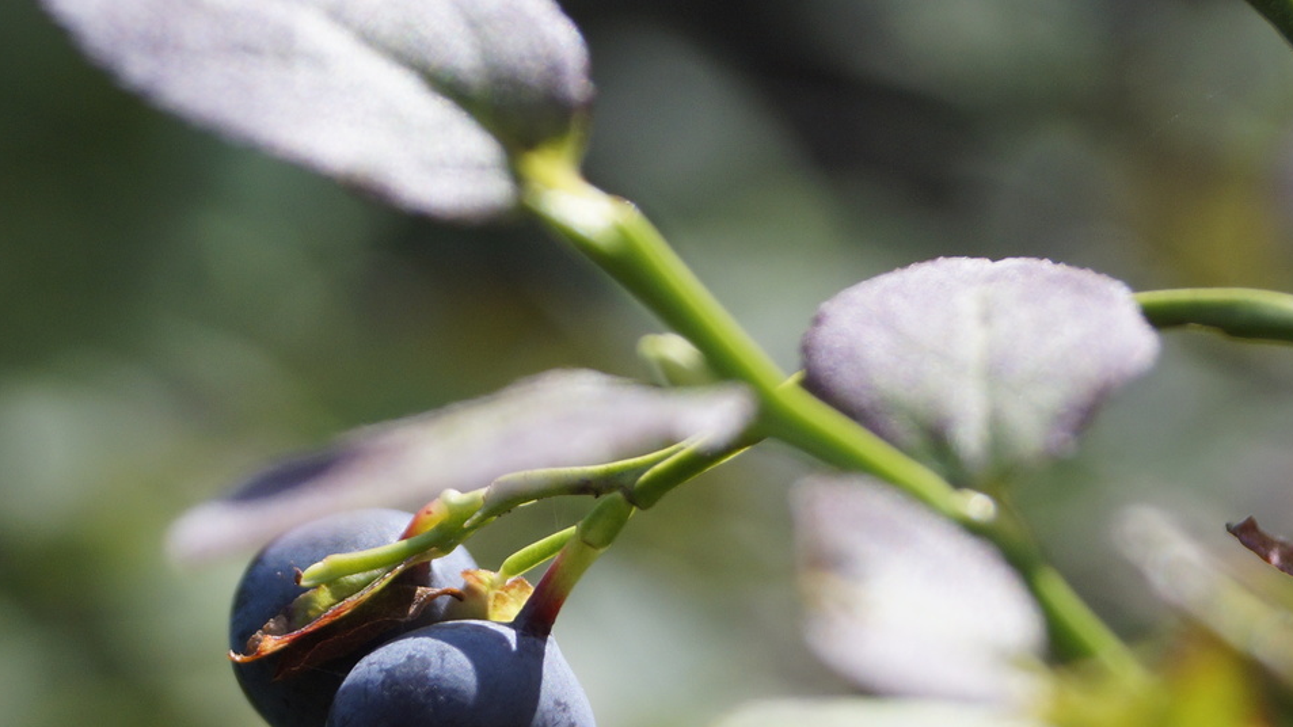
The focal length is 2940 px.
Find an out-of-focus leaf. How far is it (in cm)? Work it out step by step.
Position in the image: (461, 452)
Edges: (167, 536), (750, 391)
Apparent span = √((750 − 167)² + (536 − 391)²) = 601 px
Physical span ≈ 1.5 cm
Distance = focal length × physical span ÷ apparent span = 2940 × 1.5 ÷ 601 = 7.3 cm
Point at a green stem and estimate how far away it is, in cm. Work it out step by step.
Position in the image: (790, 396)
Edges: (524, 168), (1134, 669)
Apparent span = √((1134 − 524)² + (669 − 168)²) = 789 px
Physical span ≈ 2.3 cm
Distance = focal length × physical span ÷ apparent span = 2940 × 2.3 ÷ 789 = 8.6 cm
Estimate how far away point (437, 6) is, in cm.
8.5
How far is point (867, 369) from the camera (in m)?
0.083
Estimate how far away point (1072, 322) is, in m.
0.083
